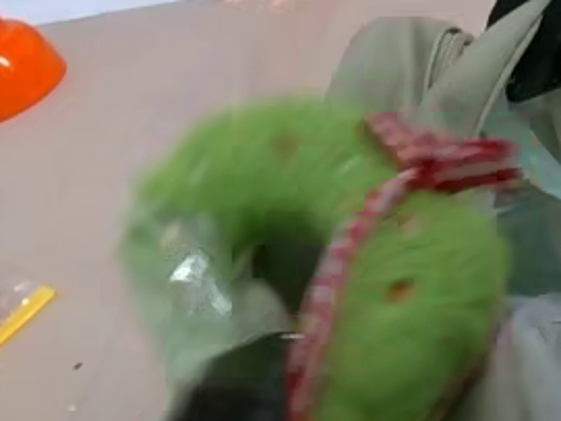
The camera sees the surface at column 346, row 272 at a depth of 4.0 inches.
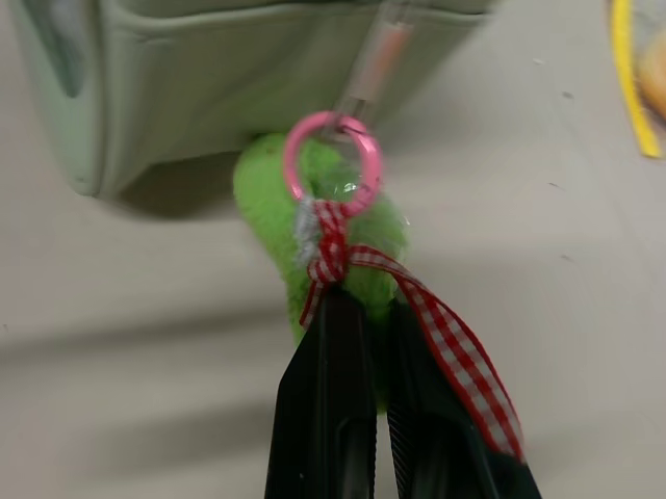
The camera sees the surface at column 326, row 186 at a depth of 3.9 inches.
